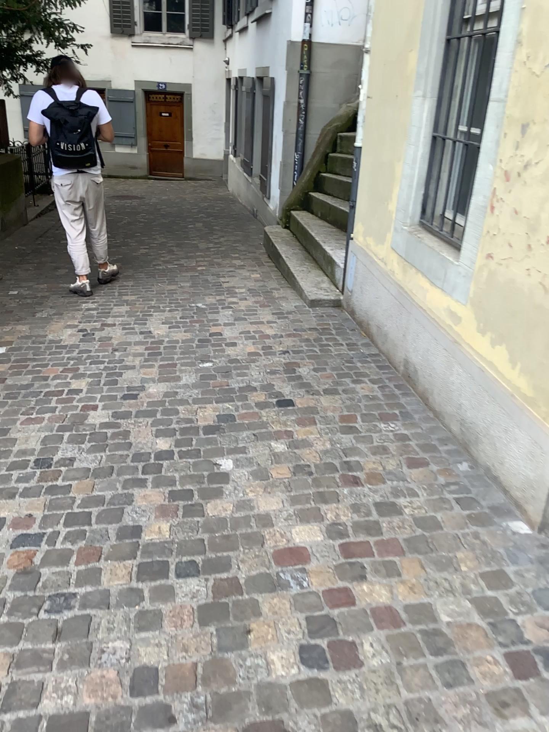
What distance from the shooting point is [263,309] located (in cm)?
458

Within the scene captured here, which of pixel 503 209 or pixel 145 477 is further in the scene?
pixel 145 477

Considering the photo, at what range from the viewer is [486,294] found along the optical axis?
239cm

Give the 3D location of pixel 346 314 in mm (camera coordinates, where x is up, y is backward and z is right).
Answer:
(313, -4367, 523)

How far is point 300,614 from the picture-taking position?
5.77ft

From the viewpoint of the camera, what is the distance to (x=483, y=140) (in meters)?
2.38

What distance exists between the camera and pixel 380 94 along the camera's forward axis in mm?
3629

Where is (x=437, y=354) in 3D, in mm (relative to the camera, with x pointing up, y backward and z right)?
(16, -2855, 773)

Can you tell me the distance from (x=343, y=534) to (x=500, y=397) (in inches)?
31.0

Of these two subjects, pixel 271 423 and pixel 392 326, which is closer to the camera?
pixel 271 423

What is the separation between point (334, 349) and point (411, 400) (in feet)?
2.56

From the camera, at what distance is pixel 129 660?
1616mm

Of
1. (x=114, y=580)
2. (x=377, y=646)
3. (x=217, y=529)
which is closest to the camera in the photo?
(x=377, y=646)

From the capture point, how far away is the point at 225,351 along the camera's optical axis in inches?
146

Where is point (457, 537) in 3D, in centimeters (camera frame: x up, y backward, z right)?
(-61, -207, 63)

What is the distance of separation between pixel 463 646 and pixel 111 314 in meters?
3.46

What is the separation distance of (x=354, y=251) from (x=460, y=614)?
2628 millimetres

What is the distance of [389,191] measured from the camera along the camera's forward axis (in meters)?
3.72

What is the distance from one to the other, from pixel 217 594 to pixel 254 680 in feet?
1.07

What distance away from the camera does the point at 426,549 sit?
2018mm

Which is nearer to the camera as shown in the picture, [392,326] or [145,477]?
[145,477]

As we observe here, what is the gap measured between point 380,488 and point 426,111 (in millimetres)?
2094

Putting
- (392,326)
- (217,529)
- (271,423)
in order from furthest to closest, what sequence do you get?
1. (392,326)
2. (271,423)
3. (217,529)
